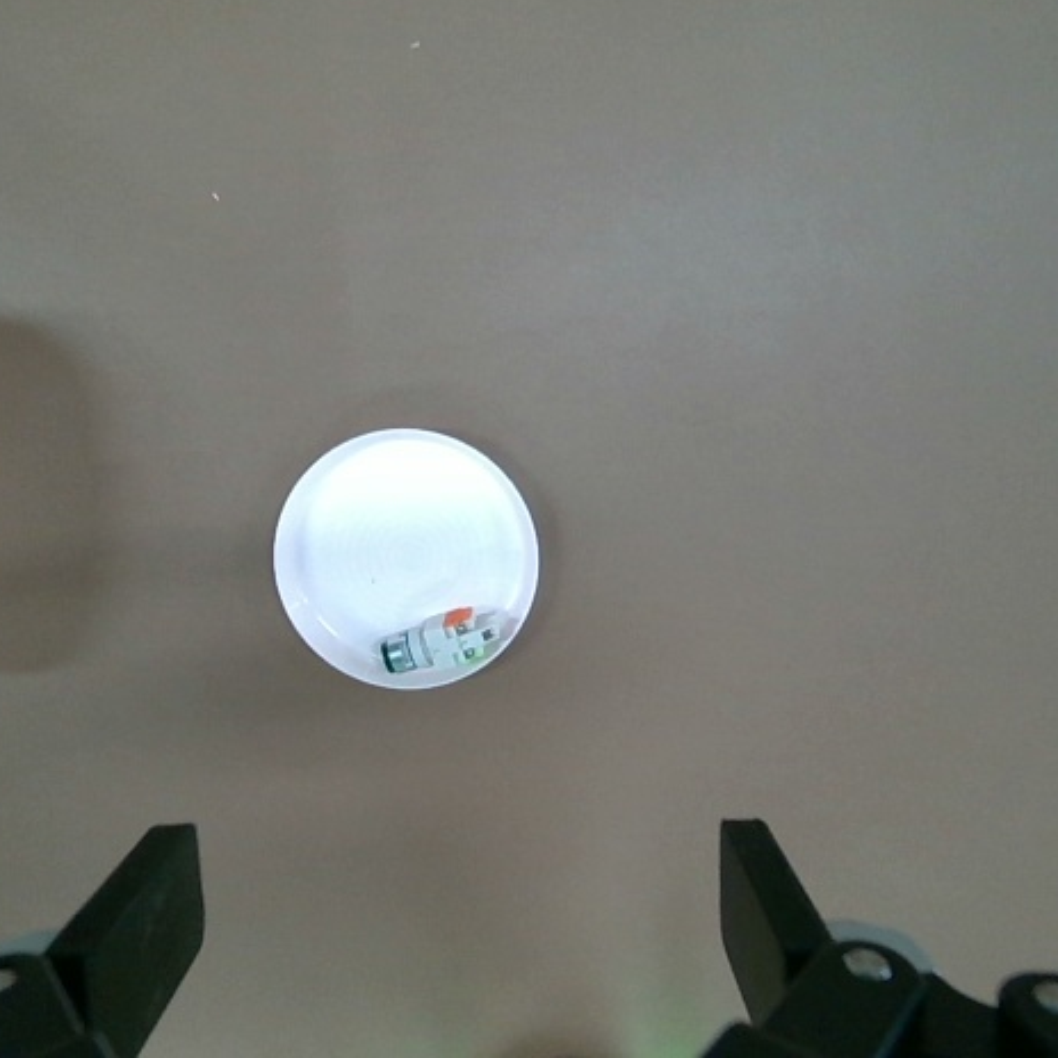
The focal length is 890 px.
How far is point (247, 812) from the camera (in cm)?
66.4
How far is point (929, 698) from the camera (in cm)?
64.0
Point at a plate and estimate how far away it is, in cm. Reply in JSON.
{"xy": [404, 527], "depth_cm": 62.2}
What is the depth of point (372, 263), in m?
0.601
